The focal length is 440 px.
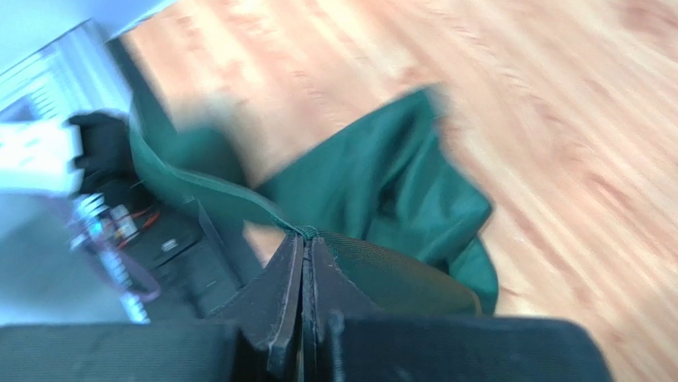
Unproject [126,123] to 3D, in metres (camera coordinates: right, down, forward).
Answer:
(-0.223, -0.070, 0.435)

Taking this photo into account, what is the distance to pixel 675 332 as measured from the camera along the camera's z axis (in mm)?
457

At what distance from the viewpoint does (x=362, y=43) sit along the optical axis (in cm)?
58.4

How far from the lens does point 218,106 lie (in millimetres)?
576

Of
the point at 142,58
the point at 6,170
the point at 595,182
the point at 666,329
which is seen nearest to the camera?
the point at 6,170

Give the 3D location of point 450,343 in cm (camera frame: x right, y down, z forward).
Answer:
(0.8, 1.1, 3.3)

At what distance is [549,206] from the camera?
50.3cm

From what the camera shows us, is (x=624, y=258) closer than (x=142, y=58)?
Yes

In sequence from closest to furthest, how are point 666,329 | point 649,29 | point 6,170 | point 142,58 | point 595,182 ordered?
point 6,170 → point 666,329 → point 595,182 → point 649,29 → point 142,58

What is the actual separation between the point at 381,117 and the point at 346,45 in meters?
0.127

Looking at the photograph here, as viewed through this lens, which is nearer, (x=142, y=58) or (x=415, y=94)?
(x=415, y=94)

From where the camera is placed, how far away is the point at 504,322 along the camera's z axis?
0.035 m

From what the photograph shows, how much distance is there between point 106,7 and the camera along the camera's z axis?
636 millimetres

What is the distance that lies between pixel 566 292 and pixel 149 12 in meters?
0.674

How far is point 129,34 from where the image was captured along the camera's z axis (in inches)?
24.58

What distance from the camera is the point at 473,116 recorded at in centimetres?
54.1

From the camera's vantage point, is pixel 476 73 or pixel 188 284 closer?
pixel 188 284

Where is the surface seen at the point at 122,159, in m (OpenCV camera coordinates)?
(-0.216, -0.032, 0.414)

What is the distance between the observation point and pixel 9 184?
0.370 m

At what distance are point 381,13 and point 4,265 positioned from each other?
607mm

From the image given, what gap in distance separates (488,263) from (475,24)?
1.008 feet

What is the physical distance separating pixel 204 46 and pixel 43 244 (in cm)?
34.7

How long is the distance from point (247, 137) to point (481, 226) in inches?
12.03
